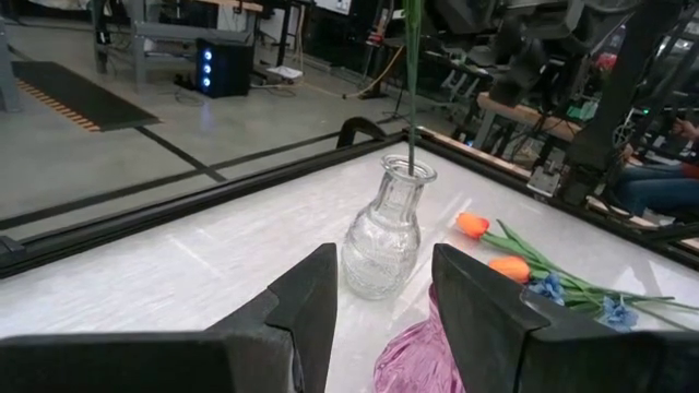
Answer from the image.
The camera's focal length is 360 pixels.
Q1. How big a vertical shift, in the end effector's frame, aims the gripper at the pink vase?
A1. Shift 0.117m down to line up.

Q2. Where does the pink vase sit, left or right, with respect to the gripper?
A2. For the pink vase, it's right.

